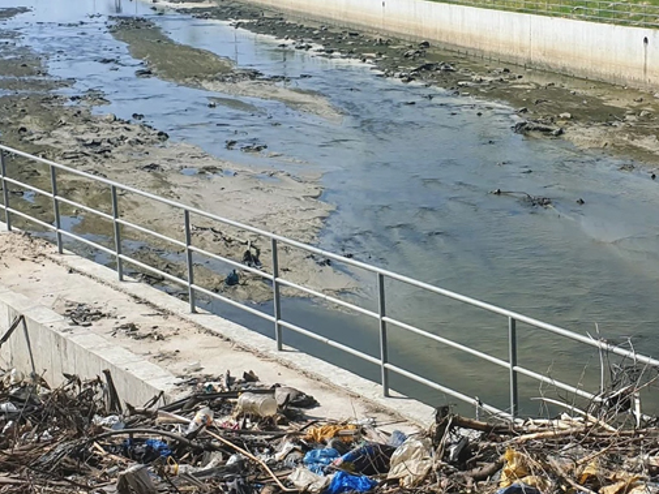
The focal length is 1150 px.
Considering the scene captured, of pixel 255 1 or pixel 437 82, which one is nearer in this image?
pixel 437 82

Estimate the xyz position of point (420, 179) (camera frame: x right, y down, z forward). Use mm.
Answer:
(1798, -1343, 22967)

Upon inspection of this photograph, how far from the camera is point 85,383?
8747mm

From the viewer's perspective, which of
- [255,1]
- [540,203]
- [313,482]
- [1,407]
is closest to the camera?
[313,482]

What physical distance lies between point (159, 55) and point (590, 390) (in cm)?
3564

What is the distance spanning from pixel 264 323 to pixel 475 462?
25.0ft

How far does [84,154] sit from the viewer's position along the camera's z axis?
24.3 m

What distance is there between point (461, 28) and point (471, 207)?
2707cm

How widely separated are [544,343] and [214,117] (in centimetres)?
1766

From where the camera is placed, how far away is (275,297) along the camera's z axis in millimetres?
8954

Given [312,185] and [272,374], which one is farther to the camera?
[312,185]

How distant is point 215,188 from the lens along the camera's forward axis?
21.2 m

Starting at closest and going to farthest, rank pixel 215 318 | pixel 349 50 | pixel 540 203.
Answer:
pixel 215 318, pixel 540 203, pixel 349 50

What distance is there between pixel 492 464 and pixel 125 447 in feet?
7.32

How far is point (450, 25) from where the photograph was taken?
47.1 m

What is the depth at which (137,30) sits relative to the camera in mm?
56548

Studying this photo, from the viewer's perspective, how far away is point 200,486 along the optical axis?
249 inches

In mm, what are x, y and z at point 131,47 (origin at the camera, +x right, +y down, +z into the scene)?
(-8470, -8534, 48853)

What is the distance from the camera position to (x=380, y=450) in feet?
22.2

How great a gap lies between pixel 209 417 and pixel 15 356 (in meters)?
3.40

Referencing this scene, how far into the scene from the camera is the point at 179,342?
936 cm

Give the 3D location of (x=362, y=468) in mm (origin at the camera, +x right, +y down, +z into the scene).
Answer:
(186, 1277, 6669)
